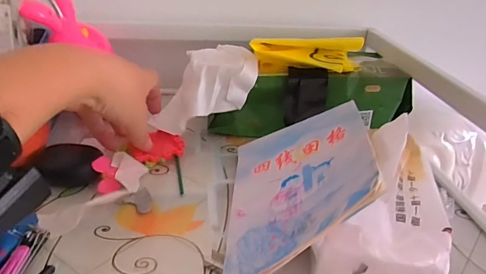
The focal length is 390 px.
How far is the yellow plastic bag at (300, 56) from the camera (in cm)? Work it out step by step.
Edges: (250, 47), (363, 46)
Real size ≈ 12.3 cm
Size in pixels = √((363 − 250)² + (47 − 46)²) = 113 px
Distance from the camera = focal length × real size / size in pixels = 390 × 12.3 / 113 = 42.5 cm
